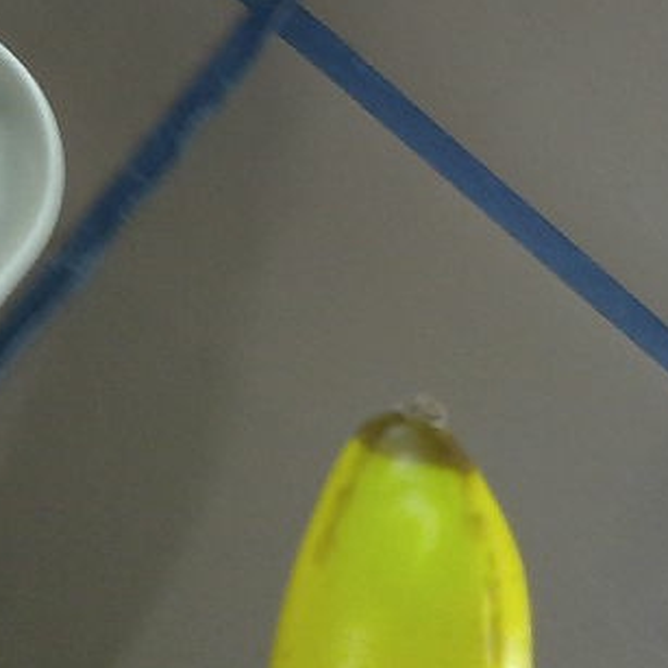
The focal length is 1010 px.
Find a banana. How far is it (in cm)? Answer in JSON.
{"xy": [403, 629], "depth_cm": 13.9}
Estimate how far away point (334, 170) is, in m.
0.26
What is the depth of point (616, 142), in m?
0.28
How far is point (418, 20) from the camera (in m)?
0.27
